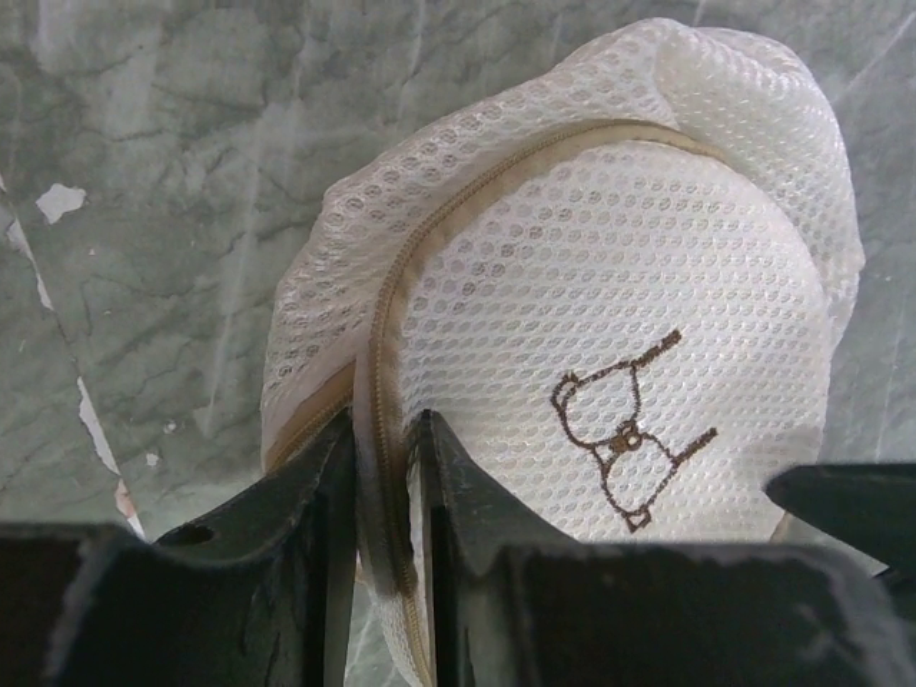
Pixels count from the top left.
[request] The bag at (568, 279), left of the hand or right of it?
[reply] Right.
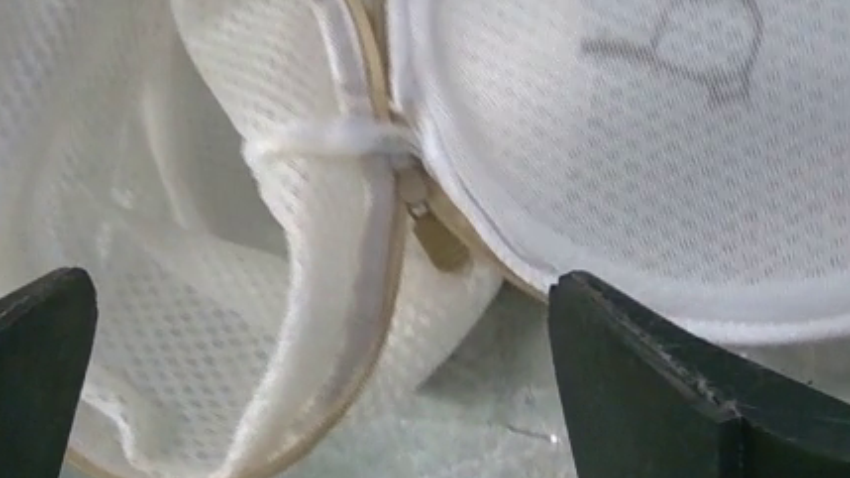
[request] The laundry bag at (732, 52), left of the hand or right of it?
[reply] Right.
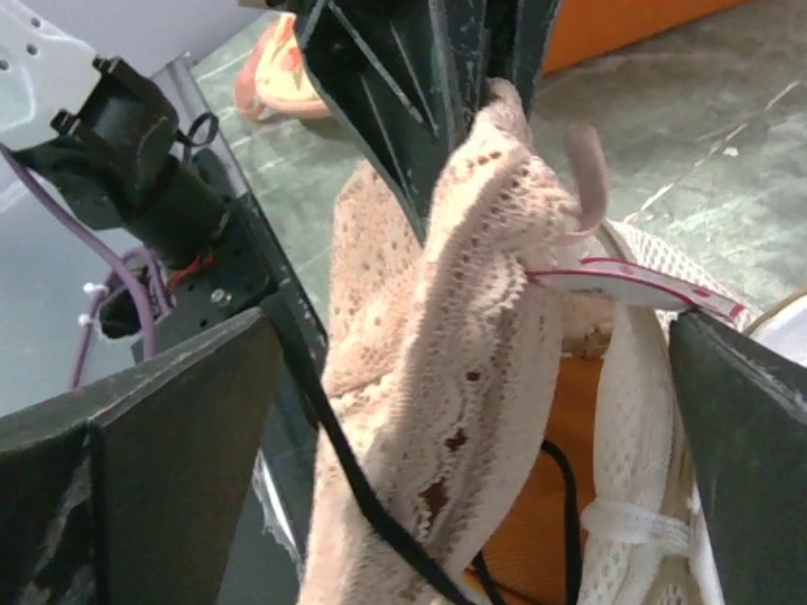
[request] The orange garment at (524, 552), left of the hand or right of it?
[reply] Right.
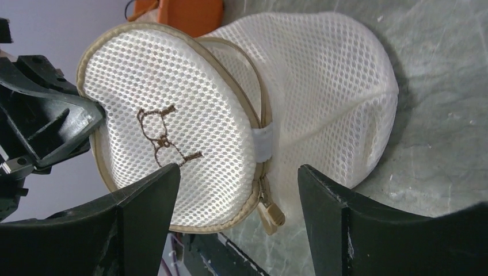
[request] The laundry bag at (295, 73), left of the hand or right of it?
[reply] Right.
